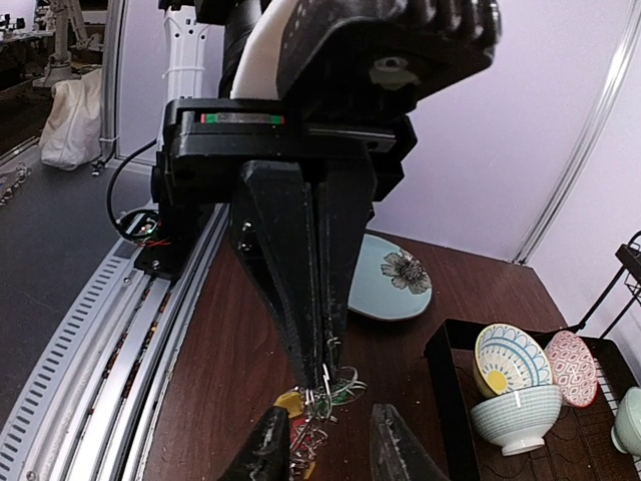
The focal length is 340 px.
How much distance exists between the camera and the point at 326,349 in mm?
111

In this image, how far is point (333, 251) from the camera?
0.364 feet

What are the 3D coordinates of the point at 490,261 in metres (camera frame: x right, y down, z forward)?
(0.368, 0.052, 0.696)

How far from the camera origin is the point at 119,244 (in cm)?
44.4

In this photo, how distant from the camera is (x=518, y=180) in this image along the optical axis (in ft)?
2.227

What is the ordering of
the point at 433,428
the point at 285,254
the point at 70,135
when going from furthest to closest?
the point at 70,135, the point at 433,428, the point at 285,254

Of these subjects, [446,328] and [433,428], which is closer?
[433,428]

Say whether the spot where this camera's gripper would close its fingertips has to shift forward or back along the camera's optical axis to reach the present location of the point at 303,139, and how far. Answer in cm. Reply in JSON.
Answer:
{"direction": "forward", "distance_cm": 2.1}

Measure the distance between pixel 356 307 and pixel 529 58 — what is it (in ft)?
1.898

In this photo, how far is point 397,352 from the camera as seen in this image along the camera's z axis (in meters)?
0.430

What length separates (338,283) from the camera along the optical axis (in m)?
0.111

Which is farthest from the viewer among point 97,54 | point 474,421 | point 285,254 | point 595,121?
point 97,54

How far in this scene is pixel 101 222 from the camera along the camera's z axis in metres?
0.467

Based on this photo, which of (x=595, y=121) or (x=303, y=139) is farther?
(x=595, y=121)

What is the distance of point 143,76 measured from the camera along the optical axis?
0.549 m

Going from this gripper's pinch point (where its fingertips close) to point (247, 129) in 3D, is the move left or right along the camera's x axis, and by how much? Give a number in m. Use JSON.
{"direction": "left", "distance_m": 0.027}

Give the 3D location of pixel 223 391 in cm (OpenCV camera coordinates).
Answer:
(-10.7, 16.2, 32.4)

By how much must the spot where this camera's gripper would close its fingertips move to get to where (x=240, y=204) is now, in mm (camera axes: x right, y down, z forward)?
(-31, -66, 25)

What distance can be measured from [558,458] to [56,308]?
0.665 meters

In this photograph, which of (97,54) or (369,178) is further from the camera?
(97,54)

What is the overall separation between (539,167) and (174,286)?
0.761 m

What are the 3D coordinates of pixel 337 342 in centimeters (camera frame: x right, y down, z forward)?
(0.4, 3.5, 11.1)

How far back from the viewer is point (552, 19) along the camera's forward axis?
18.42 inches

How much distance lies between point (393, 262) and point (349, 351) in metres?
0.210

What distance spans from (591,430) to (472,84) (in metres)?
0.637

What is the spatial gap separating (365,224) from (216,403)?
28.9cm

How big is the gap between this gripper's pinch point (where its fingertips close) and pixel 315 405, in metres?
0.020
